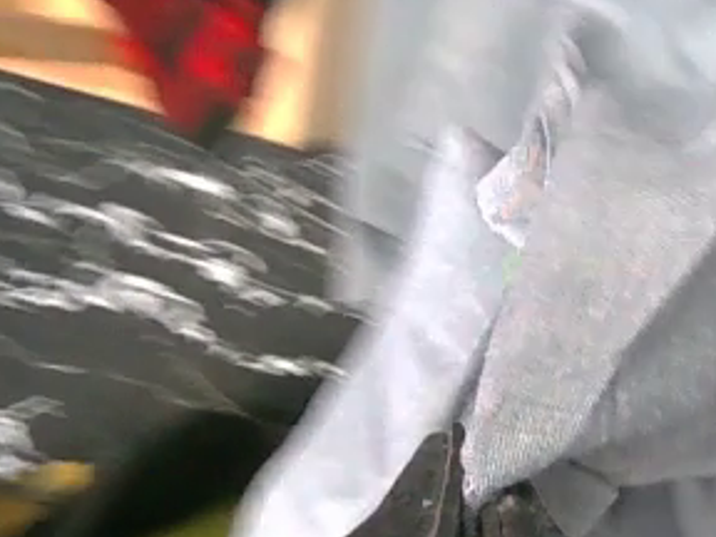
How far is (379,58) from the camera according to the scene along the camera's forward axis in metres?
0.48

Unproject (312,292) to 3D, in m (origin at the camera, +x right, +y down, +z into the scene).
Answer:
(-0.023, 0.013, 0.524)

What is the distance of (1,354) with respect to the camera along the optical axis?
2.168 feet

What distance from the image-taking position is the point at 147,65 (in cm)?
48.1

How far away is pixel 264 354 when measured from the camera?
54.7 centimetres

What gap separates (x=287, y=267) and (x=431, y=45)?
0.14 m

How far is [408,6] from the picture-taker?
1.547 feet

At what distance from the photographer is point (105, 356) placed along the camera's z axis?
61.1cm

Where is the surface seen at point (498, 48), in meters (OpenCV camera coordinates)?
(0.065, -0.101, 0.450)

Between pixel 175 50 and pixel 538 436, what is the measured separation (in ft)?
1.28

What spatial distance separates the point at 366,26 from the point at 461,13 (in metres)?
0.05

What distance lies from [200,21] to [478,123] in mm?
136

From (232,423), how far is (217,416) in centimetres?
1.3

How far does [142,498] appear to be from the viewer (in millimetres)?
461

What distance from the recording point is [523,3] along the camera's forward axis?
441 millimetres

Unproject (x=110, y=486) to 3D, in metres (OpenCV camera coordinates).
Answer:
(-0.109, 0.098, 0.447)

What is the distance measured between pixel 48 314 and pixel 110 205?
9.1cm

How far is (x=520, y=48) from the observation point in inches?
17.49
